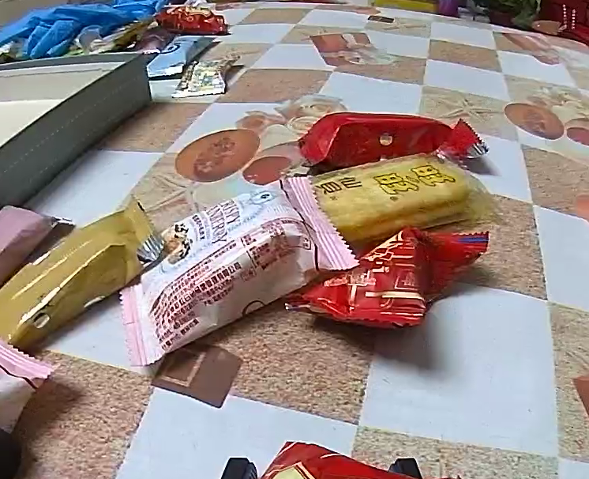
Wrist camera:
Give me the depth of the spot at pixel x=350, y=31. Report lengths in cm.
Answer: 42.7 cm
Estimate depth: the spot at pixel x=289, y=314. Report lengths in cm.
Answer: 16.2 cm
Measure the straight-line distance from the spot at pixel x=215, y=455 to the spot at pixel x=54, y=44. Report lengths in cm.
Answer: 45.7 cm
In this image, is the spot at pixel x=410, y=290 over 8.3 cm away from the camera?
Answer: yes
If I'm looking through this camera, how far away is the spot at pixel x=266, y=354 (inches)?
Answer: 5.9 in
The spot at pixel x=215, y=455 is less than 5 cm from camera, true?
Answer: no
